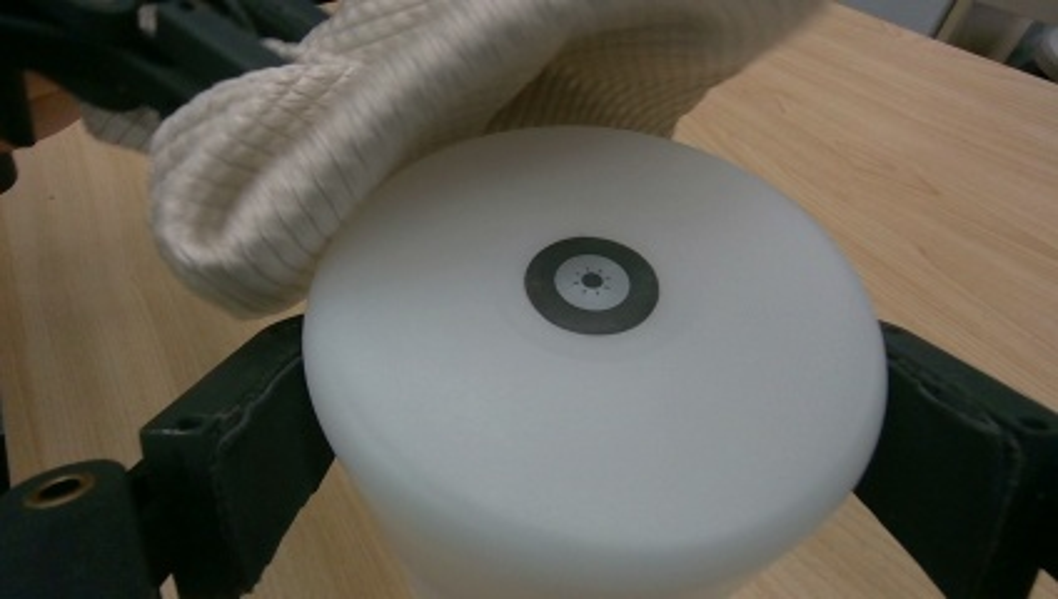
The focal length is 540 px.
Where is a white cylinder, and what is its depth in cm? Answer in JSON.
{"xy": [605, 443], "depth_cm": 5.8}
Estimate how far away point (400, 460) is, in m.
0.056
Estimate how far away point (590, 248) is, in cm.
7.5
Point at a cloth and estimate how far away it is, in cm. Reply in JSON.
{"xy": [420, 73], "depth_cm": 8.9}
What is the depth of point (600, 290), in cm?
7.1
